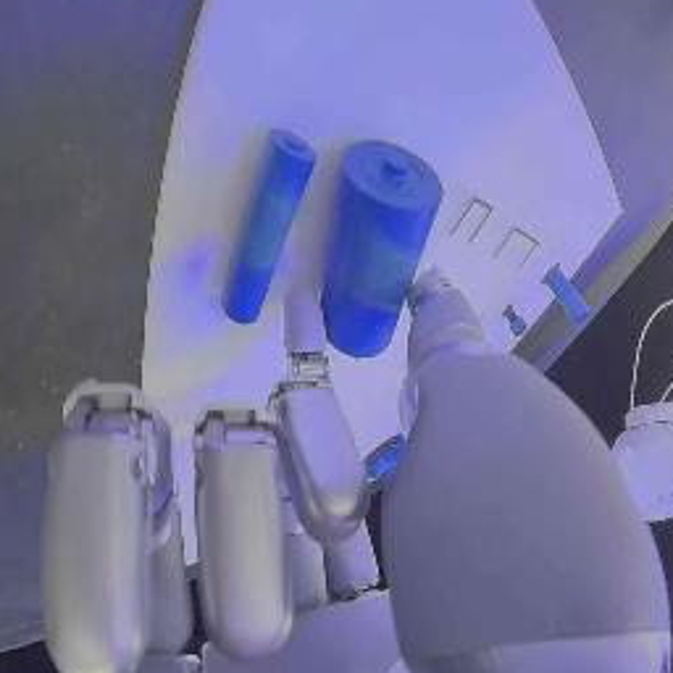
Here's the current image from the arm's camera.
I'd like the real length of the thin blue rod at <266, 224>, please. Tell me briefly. About 49mm, I think.
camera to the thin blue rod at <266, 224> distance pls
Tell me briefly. Estimated at 91mm.
